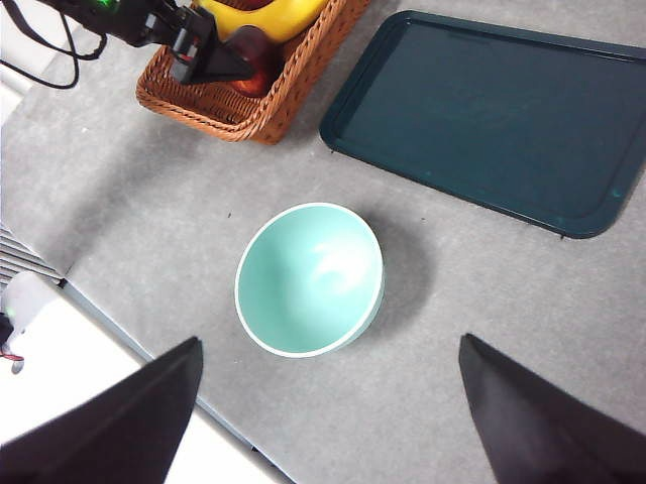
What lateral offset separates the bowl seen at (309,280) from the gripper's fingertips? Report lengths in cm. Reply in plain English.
I'd say 1.9 cm left.
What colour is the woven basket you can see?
The woven basket is brown.
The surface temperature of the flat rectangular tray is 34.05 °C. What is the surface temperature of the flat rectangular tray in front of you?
The tray's surface temperature is 34.05 °C.
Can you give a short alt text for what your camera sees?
Bowl, tray and basket on a grey surface
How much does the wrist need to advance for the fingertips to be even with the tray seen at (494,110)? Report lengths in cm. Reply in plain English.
Approx. 29.5 cm.
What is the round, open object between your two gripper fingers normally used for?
Holding food
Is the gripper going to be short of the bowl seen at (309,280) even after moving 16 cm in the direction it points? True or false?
true
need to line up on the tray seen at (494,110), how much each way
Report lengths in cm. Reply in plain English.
13.7 cm right and 3.5 cm up.
